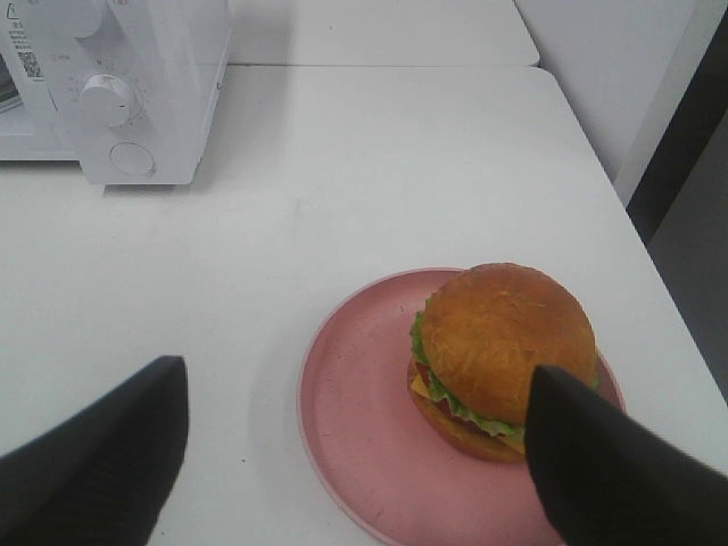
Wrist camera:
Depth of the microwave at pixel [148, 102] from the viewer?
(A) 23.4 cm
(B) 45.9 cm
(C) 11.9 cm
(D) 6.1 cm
(B)
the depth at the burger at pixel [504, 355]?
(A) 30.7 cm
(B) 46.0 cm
(A)
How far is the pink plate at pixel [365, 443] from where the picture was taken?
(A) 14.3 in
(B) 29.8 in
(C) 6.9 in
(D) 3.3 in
(A)
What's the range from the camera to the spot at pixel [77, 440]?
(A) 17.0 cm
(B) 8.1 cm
(B)
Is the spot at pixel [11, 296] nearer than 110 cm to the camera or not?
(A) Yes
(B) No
(A)
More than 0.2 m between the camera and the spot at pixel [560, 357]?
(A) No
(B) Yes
(B)
